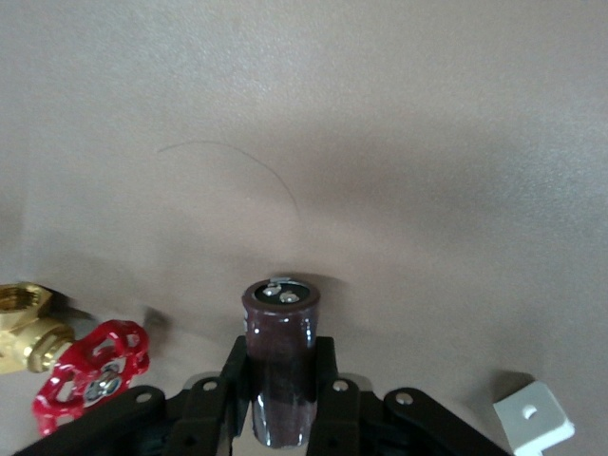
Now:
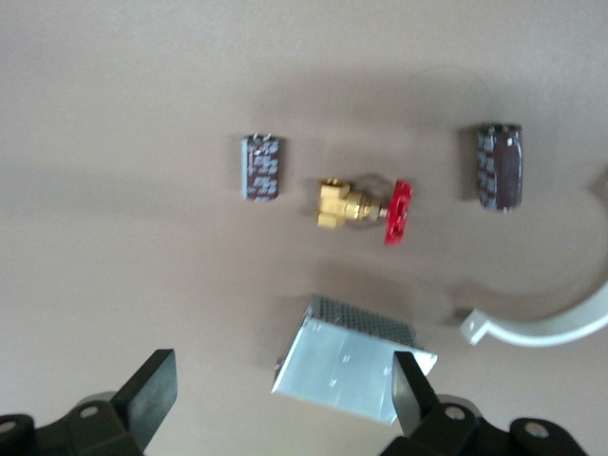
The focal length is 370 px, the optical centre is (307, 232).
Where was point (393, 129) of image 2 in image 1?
[135, 230]
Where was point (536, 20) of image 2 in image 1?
[380, 105]
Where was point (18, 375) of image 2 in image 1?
out of view
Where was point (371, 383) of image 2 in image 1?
out of view
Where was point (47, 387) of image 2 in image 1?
out of view
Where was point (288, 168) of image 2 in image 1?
out of view
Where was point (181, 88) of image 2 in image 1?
out of view
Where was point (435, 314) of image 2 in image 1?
out of view
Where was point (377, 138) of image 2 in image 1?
[109, 238]
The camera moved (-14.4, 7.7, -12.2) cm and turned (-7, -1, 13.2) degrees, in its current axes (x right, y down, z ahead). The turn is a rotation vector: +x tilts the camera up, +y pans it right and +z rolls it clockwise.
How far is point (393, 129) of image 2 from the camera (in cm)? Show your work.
Match in image 1: (135, 230)
Lens distortion: small
Without the rotation = (135, 230) rotated by (7, 1, -13.2) degrees = (141, 224)
Parallax in x = 141 − 393 = -252 px
Pixels from centre = 141 − 307 = -166 px
Depth = (focal length × move right − pixels from centre × move ahead) / parallax = (370 × (-14.4) − (-166) × (-12.2)) / (-252) = (-5328 − 2025.2) / (-252) = -7353.2 / (-252) = 29.2 cm
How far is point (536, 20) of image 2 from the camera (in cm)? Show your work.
Match in image 1: (380, 105)
Lens distortion: small
Without the rotation = (380, 105) rotated by (7, 1, -13.2) degrees = (353, 37)
Parallax in x = 353 − 536 = -183 px
Pixels from centre = 353 − 307 = 46 px
Depth = (focal length × move right − pixels from centre × move ahead) / parallax = (370 × (-14.4) − 46 × (-12.2)) / (-183) = (-5328 − (-561.2)) / (-183) = -4766.8 / (-183) = 26.0 cm
